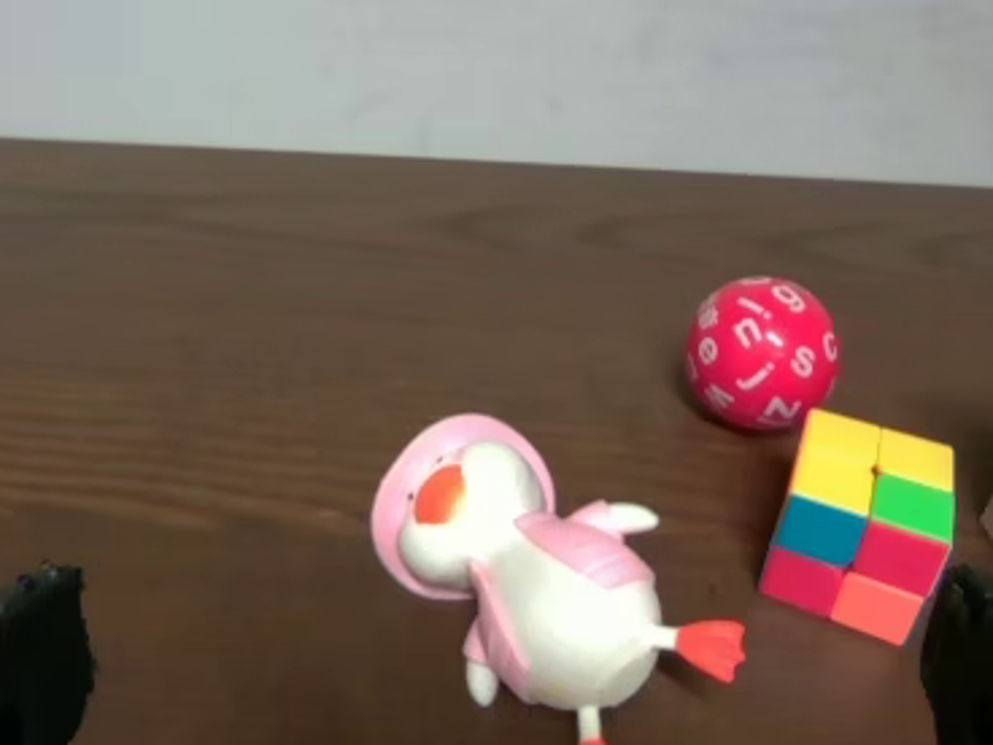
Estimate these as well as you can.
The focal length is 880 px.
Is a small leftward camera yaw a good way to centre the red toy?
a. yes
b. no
b.
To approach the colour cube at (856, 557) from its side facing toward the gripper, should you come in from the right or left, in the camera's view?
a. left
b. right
a.
